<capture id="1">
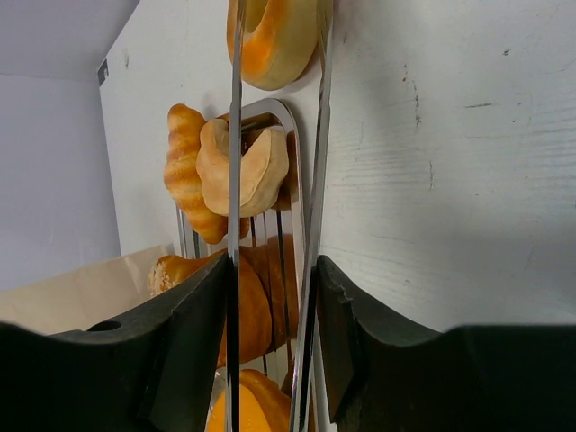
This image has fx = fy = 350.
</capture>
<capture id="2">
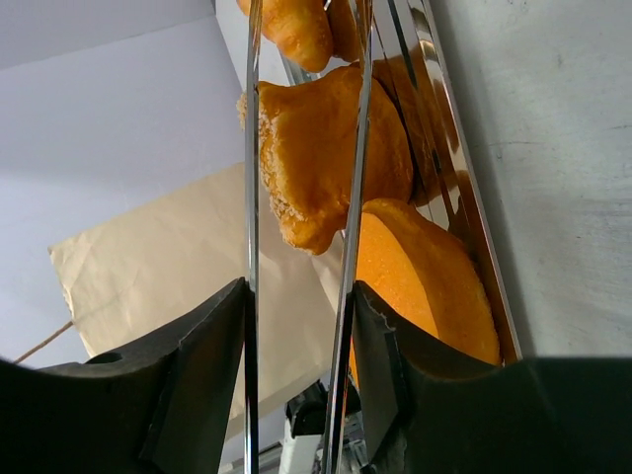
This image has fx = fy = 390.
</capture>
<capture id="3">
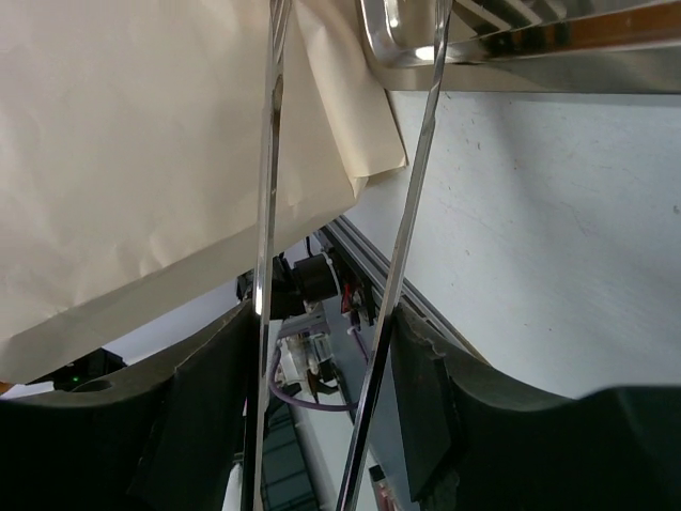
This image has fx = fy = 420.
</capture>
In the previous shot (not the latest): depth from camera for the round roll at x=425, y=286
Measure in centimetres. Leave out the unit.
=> 17.7
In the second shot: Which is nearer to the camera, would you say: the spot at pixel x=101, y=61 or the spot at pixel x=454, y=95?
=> spot at pixel x=454, y=95
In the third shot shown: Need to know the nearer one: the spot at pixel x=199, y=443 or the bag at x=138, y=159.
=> spot at pixel x=199, y=443
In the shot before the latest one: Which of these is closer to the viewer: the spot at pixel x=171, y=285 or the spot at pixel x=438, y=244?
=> spot at pixel x=438, y=244
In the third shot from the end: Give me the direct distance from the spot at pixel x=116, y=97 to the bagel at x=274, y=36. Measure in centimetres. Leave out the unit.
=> 60.2
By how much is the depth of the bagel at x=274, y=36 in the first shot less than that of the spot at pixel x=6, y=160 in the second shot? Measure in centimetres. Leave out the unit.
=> 58.5
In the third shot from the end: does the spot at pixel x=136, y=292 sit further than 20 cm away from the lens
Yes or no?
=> Yes
